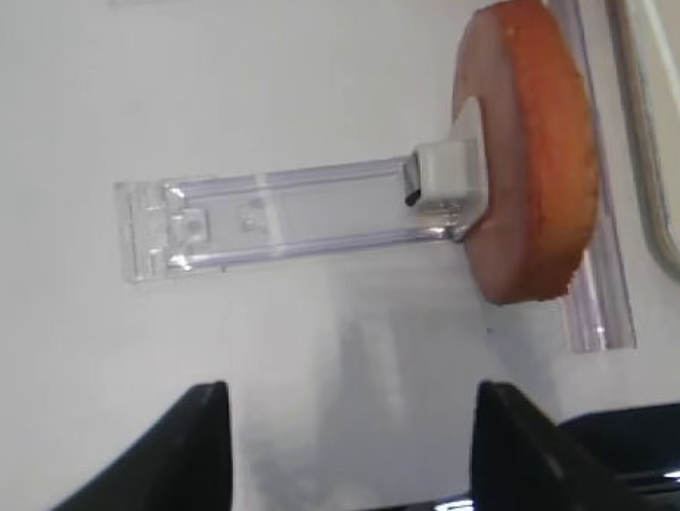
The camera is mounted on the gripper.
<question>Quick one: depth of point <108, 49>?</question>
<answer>roughly 11.3 in</answer>
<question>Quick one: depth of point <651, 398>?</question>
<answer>roughly 10.9 in</answer>
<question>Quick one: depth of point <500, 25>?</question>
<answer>roughly 7.8 in</answer>
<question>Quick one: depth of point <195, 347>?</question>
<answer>roughly 10.7 in</answer>
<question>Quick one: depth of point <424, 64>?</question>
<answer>roughly 11.4 in</answer>
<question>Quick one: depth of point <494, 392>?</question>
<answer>roughly 4.4 in</answer>
